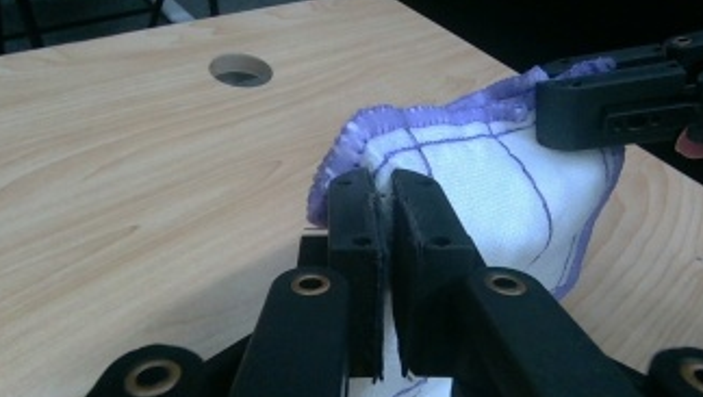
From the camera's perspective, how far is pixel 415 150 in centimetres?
11.6

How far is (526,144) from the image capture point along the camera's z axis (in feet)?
0.492

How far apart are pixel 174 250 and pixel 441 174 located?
0.172 meters

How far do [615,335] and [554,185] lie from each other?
0.171 meters

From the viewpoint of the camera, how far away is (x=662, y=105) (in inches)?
5.60

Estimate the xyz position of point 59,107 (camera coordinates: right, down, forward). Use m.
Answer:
(-0.190, -0.059, 0.298)

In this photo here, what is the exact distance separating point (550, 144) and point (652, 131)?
0.029 metres

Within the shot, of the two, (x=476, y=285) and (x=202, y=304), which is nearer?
(x=476, y=285)

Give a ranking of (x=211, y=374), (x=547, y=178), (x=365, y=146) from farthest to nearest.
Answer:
(x=547, y=178), (x=365, y=146), (x=211, y=374)

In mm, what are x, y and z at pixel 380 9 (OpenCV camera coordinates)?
(31, -206, 513)

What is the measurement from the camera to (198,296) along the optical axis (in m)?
0.227

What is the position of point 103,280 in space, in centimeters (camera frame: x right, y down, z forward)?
(-11.9, 3.9, 22.1)

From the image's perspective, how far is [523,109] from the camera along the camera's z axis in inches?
6.19

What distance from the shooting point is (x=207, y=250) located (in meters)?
0.246

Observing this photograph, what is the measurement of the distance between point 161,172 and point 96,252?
0.214ft

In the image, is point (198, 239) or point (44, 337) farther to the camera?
point (198, 239)

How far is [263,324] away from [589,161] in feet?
0.441

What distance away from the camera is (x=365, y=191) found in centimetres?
9.7

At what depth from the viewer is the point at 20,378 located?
0.184 m

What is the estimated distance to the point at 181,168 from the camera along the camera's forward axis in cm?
28.4

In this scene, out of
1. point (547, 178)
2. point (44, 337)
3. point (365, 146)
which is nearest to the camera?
point (365, 146)

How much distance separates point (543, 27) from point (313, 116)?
2.168ft

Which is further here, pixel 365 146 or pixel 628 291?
pixel 628 291
